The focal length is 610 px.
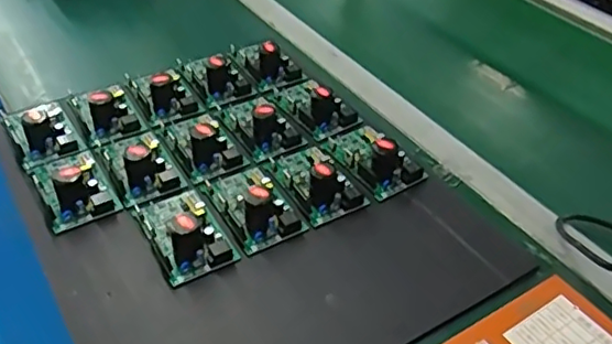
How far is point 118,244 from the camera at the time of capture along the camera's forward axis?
62.5 centimetres

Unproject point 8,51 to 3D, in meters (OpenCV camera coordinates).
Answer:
(-0.449, -0.182, 0.926)

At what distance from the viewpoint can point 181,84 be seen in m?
0.803

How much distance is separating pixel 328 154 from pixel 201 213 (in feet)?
0.573

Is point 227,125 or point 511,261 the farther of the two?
point 227,125

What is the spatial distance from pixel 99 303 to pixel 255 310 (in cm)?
14.7

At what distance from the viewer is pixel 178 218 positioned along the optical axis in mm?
585

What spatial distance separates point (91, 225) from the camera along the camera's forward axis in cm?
64.4

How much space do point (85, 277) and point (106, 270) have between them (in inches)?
0.79

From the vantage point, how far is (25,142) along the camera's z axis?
725 mm

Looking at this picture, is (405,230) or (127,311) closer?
(127,311)

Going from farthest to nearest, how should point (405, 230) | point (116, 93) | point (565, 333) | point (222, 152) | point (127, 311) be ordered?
point (116, 93)
point (222, 152)
point (405, 230)
point (127, 311)
point (565, 333)

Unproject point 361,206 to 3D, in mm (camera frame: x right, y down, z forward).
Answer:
(60, 37, 664)

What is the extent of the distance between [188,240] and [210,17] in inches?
21.05

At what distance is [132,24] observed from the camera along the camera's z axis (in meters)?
1.034

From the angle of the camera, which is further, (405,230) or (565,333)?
(405,230)

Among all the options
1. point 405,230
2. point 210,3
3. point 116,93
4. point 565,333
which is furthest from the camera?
point 210,3

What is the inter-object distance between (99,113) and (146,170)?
0.127 meters

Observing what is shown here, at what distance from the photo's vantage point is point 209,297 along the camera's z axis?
1.898ft

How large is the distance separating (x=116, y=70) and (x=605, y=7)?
867 millimetres

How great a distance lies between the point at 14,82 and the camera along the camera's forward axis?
33.96 inches

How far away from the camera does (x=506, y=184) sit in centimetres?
72.3

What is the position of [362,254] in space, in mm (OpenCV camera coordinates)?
(57, 82, 618)
